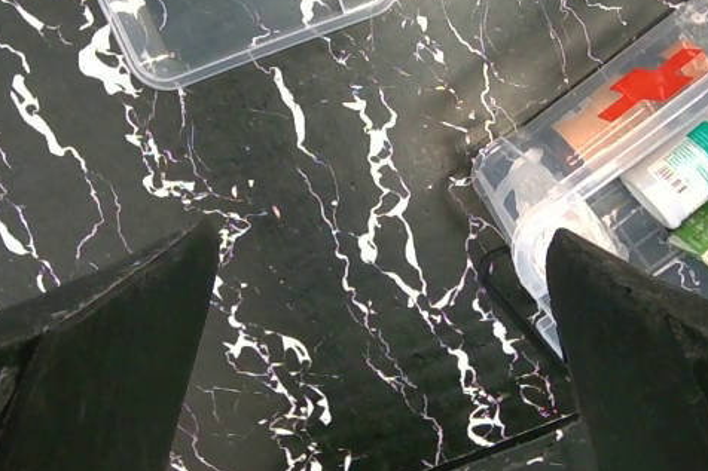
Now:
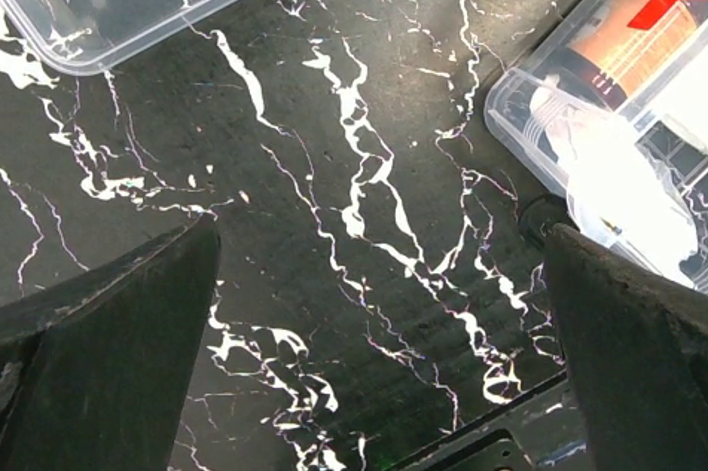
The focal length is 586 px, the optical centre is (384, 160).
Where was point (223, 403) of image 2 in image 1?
[228, 398]
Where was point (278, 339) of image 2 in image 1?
[286, 346]
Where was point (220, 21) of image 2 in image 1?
[279, 60]
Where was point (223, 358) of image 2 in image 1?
[235, 356]
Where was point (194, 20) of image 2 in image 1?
[257, 56]
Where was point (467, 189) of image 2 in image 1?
[473, 234]
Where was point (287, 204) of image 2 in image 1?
[312, 224]
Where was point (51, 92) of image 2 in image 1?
[133, 101]
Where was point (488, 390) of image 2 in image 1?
[472, 430]
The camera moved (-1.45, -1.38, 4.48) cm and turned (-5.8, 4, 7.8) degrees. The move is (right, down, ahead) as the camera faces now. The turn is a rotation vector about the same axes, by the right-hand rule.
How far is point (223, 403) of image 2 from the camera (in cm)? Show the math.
Match in image 1: (228, 398)
Lens distortion: small
Corrected for the turn = (228, 398) rotated by (5.8, -4, -7.8) degrees = (220, 356)
Parallax in y = 356 − 403 = -47 px
Pixels from centre = 356 − 160 = 196 px
Depth = (focal length × move down − pixels from centre × move ahead) ÷ parallax = (586 × (-1.38) − 196 × 4.48) ÷ (-47) = (-808.68 − 878.08) ÷ (-47) = -1686.76 ÷ (-47) = 35.9 cm
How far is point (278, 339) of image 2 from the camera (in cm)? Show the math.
Match in image 1: (286, 346)
Lens distortion: small
Corrected for the turn = (286, 346) rotated by (5.8, -4, -7.8) degrees = (269, 299)
Parallax in y = 299 − 339 = -40 px
Pixels from centre = 299 − 160 = 139 px
Depth = (focal length × move down − pixels from centre × move ahead) ÷ parallax = (586 × (-1.38) − 139 × 4.48) ÷ (-40) = (-808.68 − 622.72) ÷ (-40) = -1431.4 ÷ (-40) = 35.8 cm
